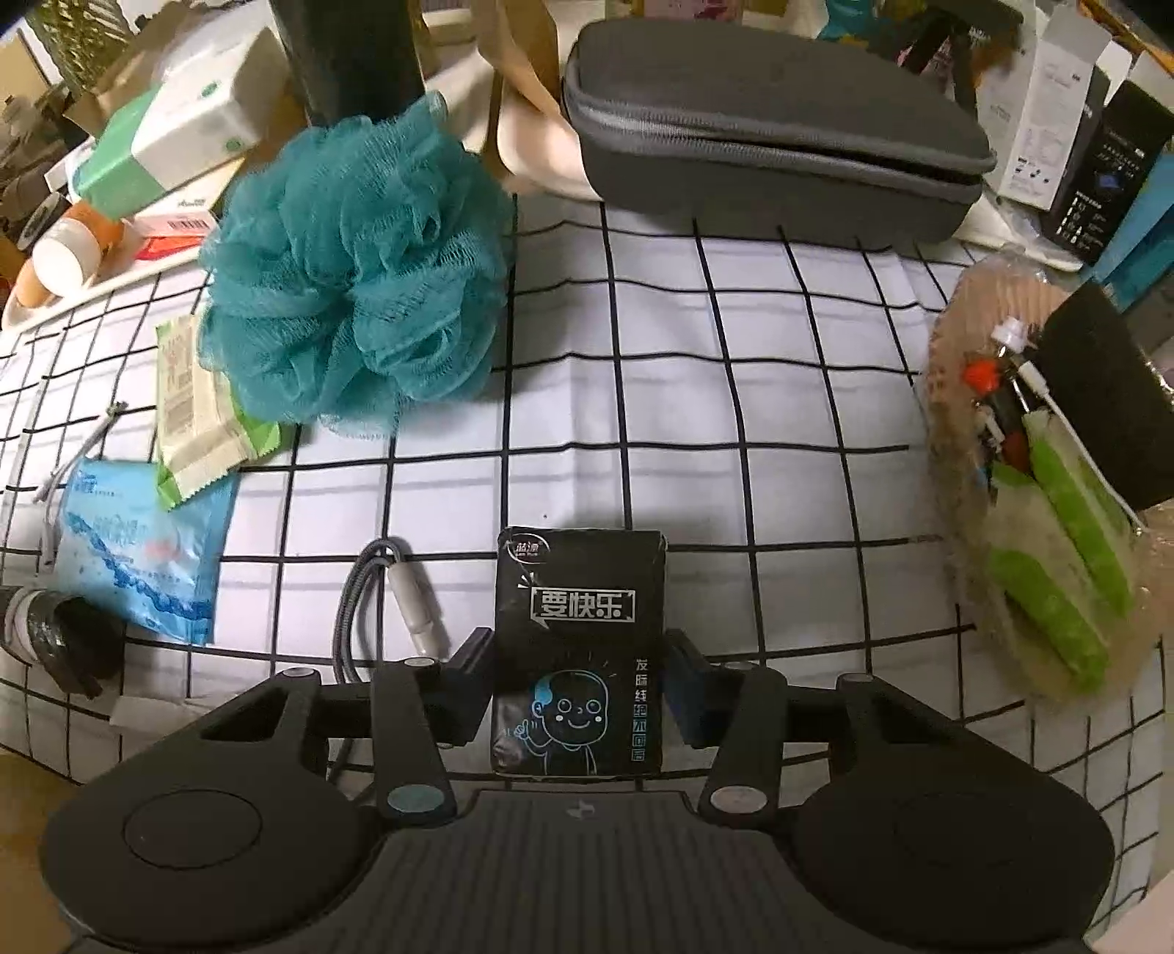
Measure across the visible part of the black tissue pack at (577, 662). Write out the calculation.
Real span ≈ 6.0 cm
Opposite edges: (575, 777), (581, 528)
Apparent span = √((581 - 575)² + (777 - 528)²) = 249 px
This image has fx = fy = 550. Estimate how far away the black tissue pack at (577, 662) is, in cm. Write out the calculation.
Depth = focal length · real span / apparent span = 550 · 6.0 / 249 = 13.3 cm
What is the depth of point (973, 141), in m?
0.16
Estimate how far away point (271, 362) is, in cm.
16.3
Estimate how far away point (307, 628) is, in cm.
19.0
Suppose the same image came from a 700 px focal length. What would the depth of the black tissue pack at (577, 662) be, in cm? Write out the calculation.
Depth = focal length · real span / apparent span = 700 · 6.0 / 249 = 16.9 cm
